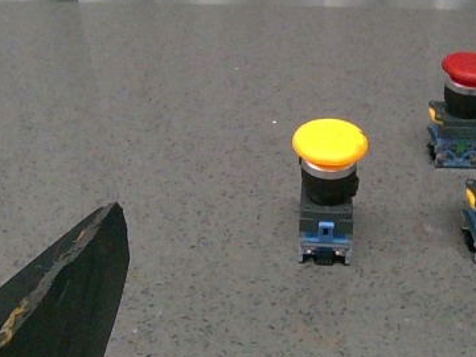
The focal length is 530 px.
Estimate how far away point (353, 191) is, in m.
0.28
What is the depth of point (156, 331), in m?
0.26
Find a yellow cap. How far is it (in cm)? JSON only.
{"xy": [328, 143], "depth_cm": 27.1}
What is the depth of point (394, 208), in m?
0.34
